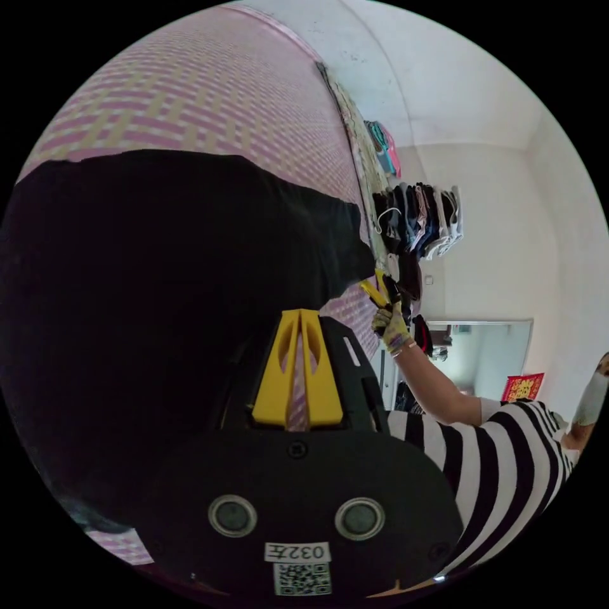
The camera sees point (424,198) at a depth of 29.3in.
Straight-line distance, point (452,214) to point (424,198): 7.1in.
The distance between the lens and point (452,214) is 27.2in.
